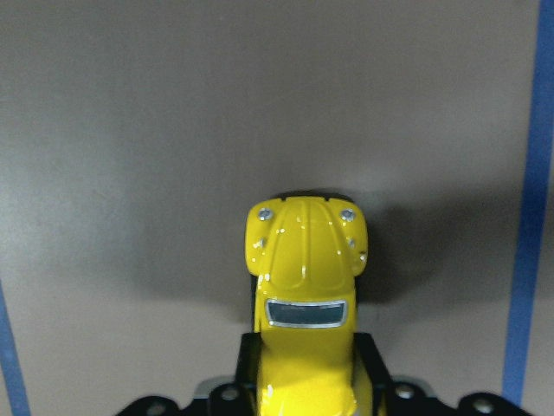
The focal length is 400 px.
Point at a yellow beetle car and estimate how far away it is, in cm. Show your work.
Location: (306, 242)
Edges: (254, 305), (355, 305)
Span in pixels = 355 - 254 = 101 px
Real span ~ 3.8 cm
Depth = focal length * real span / span in pixels = 400 * 3.8 / 101 = 15.0 cm
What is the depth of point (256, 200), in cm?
17.3
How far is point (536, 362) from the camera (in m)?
0.18
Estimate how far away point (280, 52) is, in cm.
15.8
